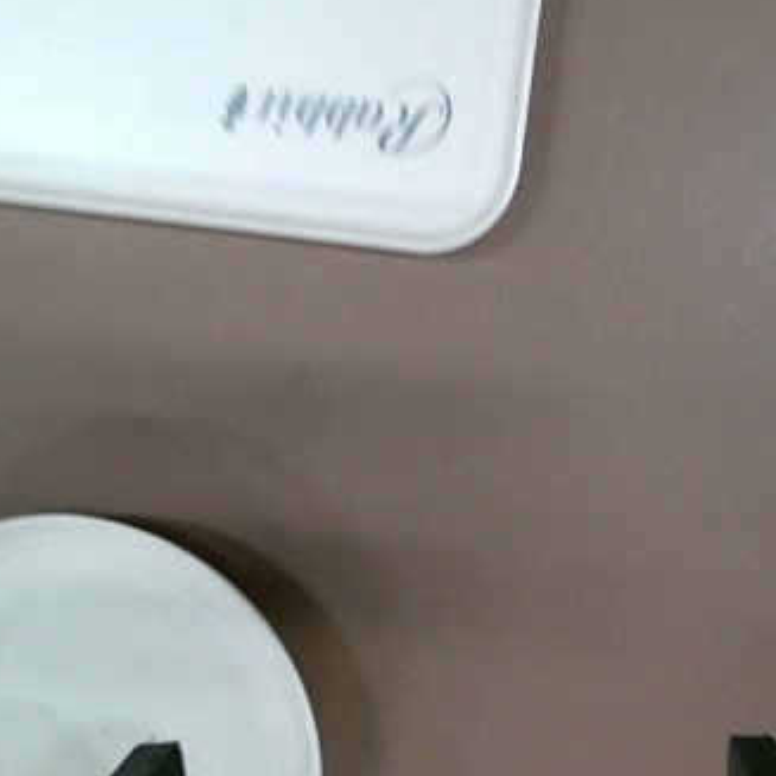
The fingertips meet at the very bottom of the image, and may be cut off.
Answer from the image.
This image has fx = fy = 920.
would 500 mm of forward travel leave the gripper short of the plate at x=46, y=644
Nope.
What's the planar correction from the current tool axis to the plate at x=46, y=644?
182 mm left, 57 mm down.
